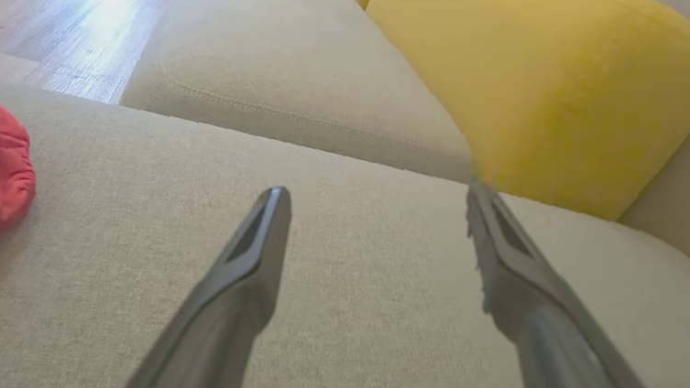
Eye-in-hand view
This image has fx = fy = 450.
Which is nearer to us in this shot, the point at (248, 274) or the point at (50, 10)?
The point at (248, 274) is nearer.

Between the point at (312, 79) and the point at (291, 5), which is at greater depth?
The farther one is the point at (291, 5).

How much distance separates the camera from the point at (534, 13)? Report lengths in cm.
Depth: 76.8 centimeters.

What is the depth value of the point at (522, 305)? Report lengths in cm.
About 7.7 centimeters.

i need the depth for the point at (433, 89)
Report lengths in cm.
102.0 centimeters.

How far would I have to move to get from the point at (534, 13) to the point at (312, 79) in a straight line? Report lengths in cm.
They're about 42.6 centimeters apart.

